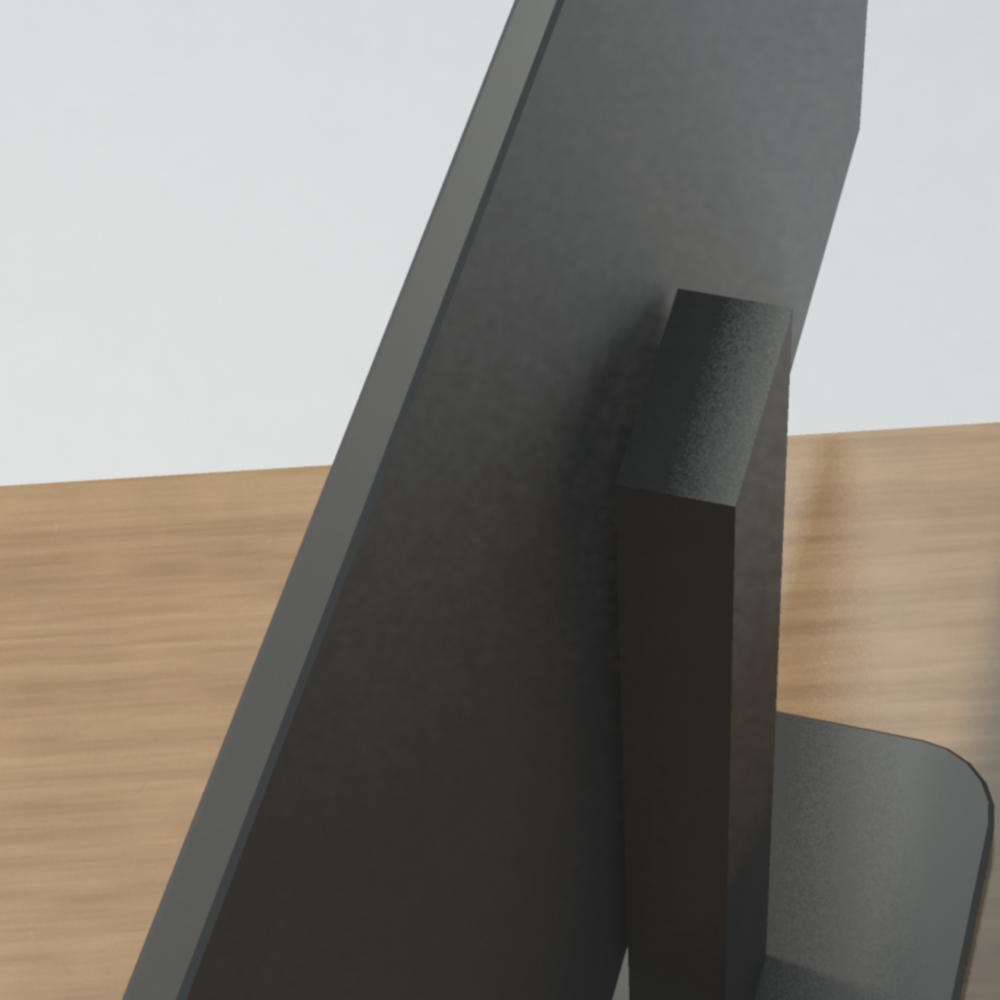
How far does the camera sit from point (934, 29), in mm? Leave out the unit. -> 2067
I'm trying to figure out how much farther back point (779, 755) is than point (700, 958). Any idea, in mm? Leave out the unit. -> 140
i need the depth for point (813, 315)
[mm] Leave out the unit. -> 1914
So how far away from us is point (830, 673) in this picture, in mm? Leave out the unit. -> 938
Q: distance between point (83, 807) and point (813, 315), in mm? Leave out the unit. -> 1063
depth from camera for point (83, 807)
[mm] Leave out the unit. -> 921
distance from camera to point (207, 849), in mm? Leave out the unit. -> 406
